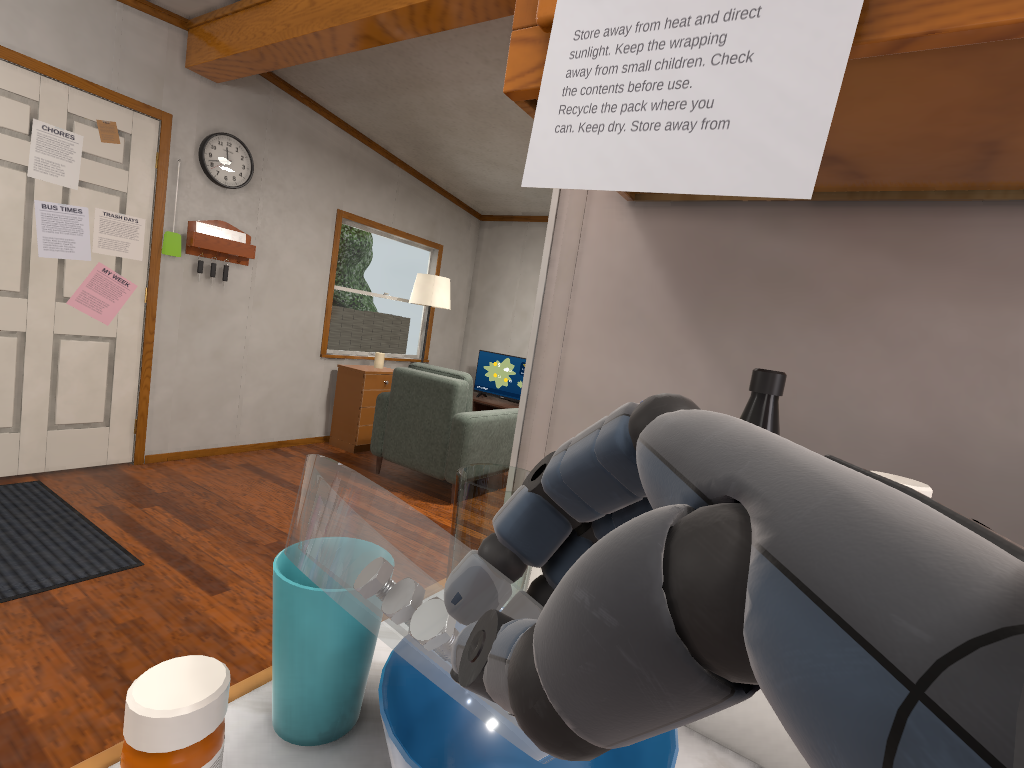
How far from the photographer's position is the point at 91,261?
2808mm

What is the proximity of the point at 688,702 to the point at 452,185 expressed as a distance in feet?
16.869

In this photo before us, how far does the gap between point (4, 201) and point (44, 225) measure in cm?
17.0

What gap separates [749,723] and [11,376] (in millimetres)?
3557

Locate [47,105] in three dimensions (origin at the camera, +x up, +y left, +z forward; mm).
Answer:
(1384, 2308, 2549)

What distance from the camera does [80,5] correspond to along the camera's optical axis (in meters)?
2.580

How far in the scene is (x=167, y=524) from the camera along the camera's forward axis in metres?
2.465

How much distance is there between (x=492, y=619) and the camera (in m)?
0.118

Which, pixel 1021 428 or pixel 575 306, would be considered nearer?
pixel 1021 428

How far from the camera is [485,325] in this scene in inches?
217.13

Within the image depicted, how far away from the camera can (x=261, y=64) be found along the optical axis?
9.196 feet

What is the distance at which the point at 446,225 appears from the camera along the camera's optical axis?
5.113m

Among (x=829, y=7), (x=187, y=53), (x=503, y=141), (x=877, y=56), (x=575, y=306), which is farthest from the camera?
(x=503, y=141)

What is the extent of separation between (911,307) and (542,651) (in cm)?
62.0

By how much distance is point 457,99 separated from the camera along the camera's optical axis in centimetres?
324.8

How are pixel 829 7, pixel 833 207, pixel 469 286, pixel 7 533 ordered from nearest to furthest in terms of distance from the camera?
pixel 829 7
pixel 833 207
pixel 7 533
pixel 469 286

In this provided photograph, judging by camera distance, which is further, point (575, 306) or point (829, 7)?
point (575, 306)

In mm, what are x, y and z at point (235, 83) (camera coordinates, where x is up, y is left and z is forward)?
(1903, 1751, 3249)

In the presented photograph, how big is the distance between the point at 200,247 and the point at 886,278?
141.40 inches

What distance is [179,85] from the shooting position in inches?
118.02

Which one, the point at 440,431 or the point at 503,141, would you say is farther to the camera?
the point at 503,141

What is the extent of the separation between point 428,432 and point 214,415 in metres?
1.503

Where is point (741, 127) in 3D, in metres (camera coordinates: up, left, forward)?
(0.157, -0.141, 0.314)
